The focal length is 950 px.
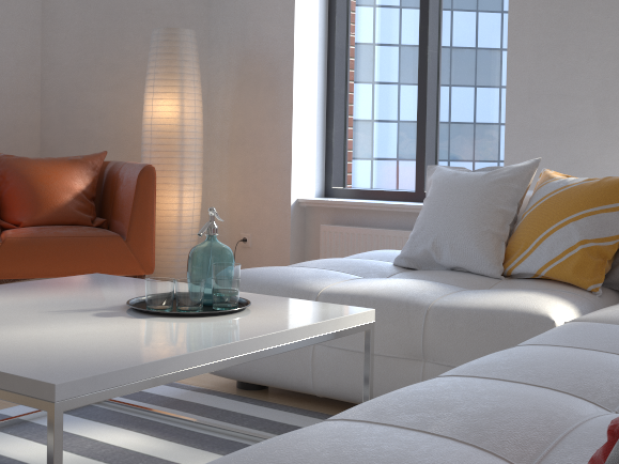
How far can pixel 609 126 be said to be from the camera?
14.4 ft

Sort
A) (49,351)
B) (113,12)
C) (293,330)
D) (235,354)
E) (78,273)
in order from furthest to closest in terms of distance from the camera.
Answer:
(113,12)
(78,273)
(293,330)
(235,354)
(49,351)

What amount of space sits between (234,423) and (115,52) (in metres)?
3.29

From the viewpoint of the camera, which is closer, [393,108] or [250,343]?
[250,343]

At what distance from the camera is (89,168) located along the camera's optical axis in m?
4.93

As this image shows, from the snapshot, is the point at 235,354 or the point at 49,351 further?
the point at 235,354

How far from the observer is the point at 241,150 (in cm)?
565

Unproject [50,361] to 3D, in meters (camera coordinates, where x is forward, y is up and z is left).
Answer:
(1.86, -0.25, 0.50)

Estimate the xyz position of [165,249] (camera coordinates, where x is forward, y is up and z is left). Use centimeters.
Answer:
(531, -10, 81)

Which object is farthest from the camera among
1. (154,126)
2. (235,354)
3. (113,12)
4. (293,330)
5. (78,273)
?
(113,12)

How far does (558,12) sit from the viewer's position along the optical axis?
4486mm

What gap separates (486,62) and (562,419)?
152 inches

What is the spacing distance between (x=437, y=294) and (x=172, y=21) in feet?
10.8

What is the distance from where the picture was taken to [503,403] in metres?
1.65

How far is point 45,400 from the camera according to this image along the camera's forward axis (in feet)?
5.58

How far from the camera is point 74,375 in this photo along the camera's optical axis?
175 centimetres

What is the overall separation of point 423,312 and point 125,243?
2061 mm

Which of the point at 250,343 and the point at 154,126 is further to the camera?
the point at 154,126

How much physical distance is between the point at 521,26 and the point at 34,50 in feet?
9.25

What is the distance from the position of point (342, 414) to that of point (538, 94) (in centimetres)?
324

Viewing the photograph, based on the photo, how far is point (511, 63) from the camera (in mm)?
4635

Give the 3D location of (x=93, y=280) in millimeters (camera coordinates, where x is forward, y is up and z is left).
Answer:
(3009, -153, 684)

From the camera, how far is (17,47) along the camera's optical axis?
5.45 meters
